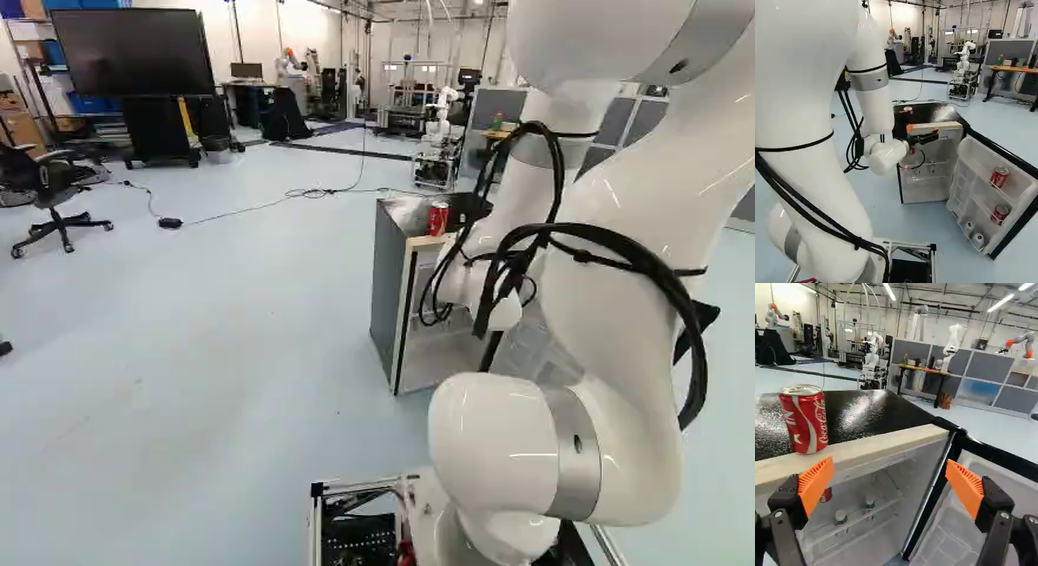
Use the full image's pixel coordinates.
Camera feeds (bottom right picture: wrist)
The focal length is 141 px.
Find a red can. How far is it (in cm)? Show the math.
Pixel: (804, 421)
Edges: (800, 384), (807, 453)
Apparent span = √((807 - 800)² + (453 - 384)²) = 69 px
Actual span ≈ 10.7 cm
Distance from the camera = focal length × actual span / apparent span = 141 × 10.7 / 69 = 21.9 cm
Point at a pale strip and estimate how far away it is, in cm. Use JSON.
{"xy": [891, 451], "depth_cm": 29.2}
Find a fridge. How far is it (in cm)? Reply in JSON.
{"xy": [868, 409], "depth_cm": 43.6}
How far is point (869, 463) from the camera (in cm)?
27.1
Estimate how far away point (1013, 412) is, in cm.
326.1
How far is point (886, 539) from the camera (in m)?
0.75
